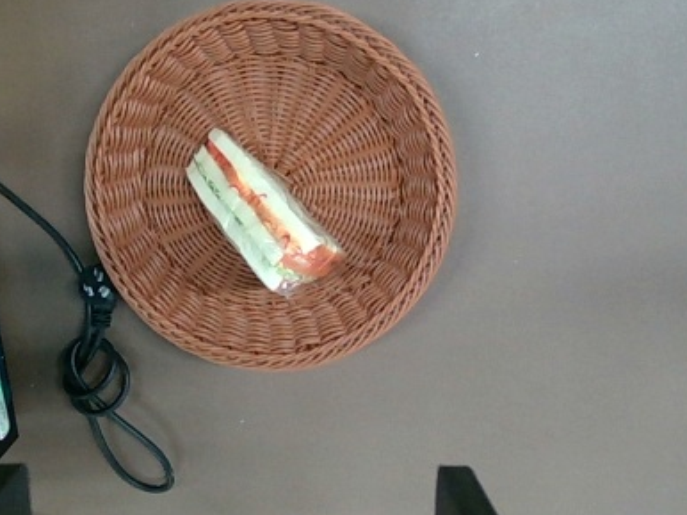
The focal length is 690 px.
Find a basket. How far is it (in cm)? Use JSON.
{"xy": [376, 88], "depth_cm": 54.9}
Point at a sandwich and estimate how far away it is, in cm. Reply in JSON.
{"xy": [262, 212], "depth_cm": 50.6}
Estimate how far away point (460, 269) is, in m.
0.612
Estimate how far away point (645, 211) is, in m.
0.596
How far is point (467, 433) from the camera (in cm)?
64.6
